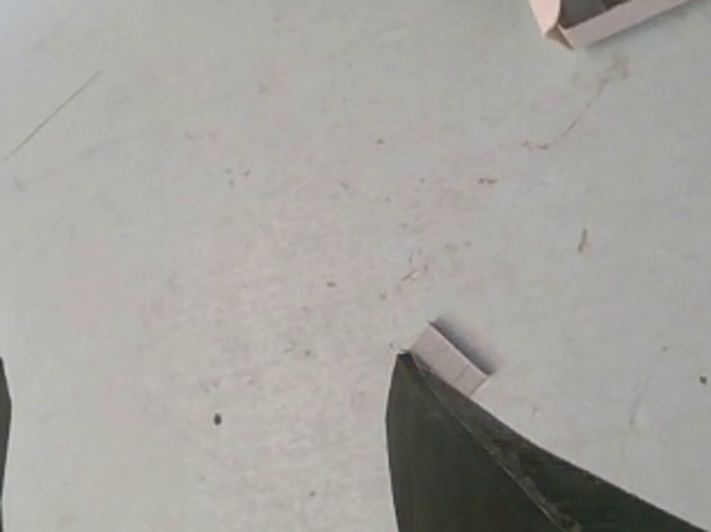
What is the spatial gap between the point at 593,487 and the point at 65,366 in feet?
1.04

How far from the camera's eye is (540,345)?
1.027 feet

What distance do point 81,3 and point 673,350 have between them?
0.29 meters

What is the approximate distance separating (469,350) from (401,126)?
8.3 cm

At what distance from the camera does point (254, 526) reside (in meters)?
0.34

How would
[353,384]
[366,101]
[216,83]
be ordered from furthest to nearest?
1. [216,83]
2. [366,101]
3. [353,384]

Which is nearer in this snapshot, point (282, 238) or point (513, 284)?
point (513, 284)

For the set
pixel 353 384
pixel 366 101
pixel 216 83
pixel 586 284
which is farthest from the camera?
pixel 216 83

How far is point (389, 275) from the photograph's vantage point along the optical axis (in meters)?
0.34

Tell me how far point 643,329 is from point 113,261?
0.20 m

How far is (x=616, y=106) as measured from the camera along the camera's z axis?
32.2 cm

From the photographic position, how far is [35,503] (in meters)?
0.37

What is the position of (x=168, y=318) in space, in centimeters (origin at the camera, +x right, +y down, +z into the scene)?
(-7.2, 2.0, 37.0)

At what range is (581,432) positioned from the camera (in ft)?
0.99

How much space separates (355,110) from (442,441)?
25.2 cm

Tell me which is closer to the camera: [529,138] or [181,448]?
[529,138]

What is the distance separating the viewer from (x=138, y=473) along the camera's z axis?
14.11 inches

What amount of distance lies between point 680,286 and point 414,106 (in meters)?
0.11

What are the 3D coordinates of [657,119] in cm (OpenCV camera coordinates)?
(9.0, -4.4, 31.6)

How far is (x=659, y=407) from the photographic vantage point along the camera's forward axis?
0.970 feet

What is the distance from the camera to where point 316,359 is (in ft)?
1.12

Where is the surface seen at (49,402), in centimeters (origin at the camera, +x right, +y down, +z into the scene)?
(-12.4, 5.5, 38.4)

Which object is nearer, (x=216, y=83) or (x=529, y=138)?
(x=529, y=138)
